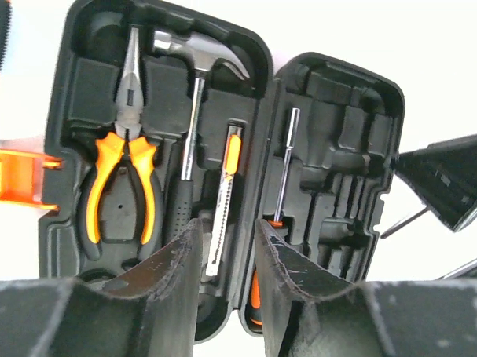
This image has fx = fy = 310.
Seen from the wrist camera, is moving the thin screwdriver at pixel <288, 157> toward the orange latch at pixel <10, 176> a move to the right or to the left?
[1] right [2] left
[2] left

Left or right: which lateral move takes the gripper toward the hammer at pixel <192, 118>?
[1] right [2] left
[2] left

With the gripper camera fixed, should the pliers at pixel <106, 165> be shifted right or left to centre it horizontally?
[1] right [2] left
[1] right

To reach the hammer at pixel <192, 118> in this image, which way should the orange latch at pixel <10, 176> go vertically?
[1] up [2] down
[1] up

